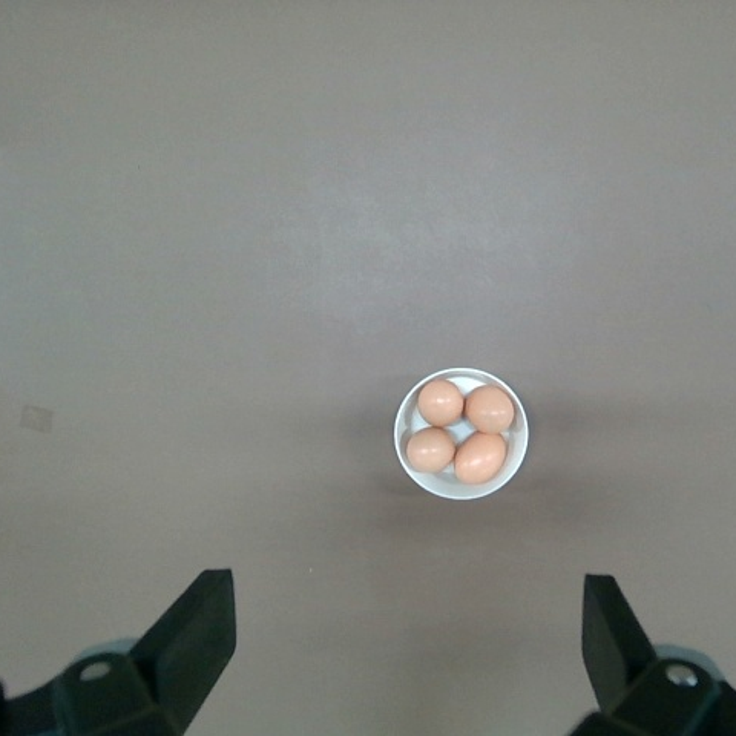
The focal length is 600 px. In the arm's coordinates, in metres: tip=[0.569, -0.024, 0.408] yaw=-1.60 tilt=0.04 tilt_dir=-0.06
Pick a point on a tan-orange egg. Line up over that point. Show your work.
Tan-orange egg: at (440, 399)
Where the gripper would land: (436, 409)
Offset right in the image ~ 0.004 m
Offset up in the image ~ 0.009 m
Image right, in the arm's axes = (cos(yaw), sin(yaw)) = (cos(-1.60), sin(-1.60)) = (-0.029, -1.000)
Image up, in the arm's axes = (-sin(yaw), cos(yaw)) = (1.000, -0.029)
Move = offset right * image right + offset up * image up = 0.004 * (-0.029, -1.000) + 0.009 * (1.000, -0.029) = (0.009, -0.004) m
Target = tip + move = (0.569, -0.024) + (0.009, -0.004) = (0.578, -0.028) m
Distance to move = sqrt(0.009**2 + (-0.004)**2) = 0.010 m
Lined up before the move (within 0.02 m)? 0.010 < 0.02, so yes
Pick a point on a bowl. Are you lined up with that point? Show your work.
Bowl: at (440, 483)
Where the gripper would land: (436, 409)
Offset right in the image ~ 0.003 m
Offset up in the image ~ -0.071 m
Image right, in the arm's axes = (cos(yaw), sin(yaw)) = (cos(-1.60), sin(-1.60)) = (-0.029, -1.000)
Image up, in the arm's axes = (-sin(yaw), cos(yaw)) = (1.000, -0.029)
Move = offset right * image right + offset up * image up = 0.003 * (-0.029, -1.000) + (-0.071) * (1.000, -0.029) = (-0.071, -0.001) m
Target = tip + move = (0.569, -0.024) + (-0.071, -0.001) = (0.498, -0.025) m
Distance to move = sqrt((-0.071)**2 + (-0.001)**2) = 0.071 m
Lined up (within 0.02 m)? 0.071 >= 0.02, so no
